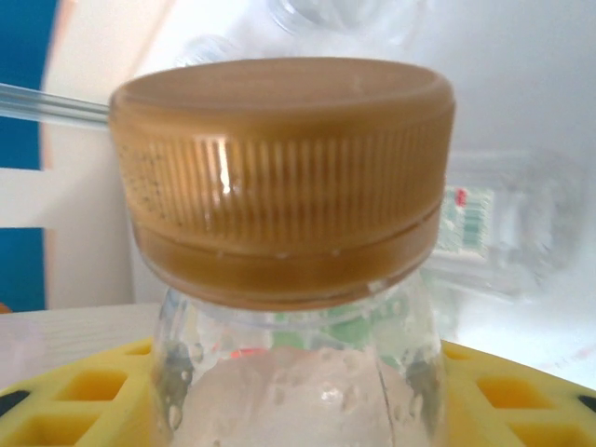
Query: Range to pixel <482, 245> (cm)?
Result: 13.1 centimetres
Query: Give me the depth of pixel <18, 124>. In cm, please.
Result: 66.0 centimetres
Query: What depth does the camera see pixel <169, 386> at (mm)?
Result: 68 millimetres
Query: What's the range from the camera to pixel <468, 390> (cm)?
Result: 6.5 centimetres
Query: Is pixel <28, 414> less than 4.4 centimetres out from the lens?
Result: no
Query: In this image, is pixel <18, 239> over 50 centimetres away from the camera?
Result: yes
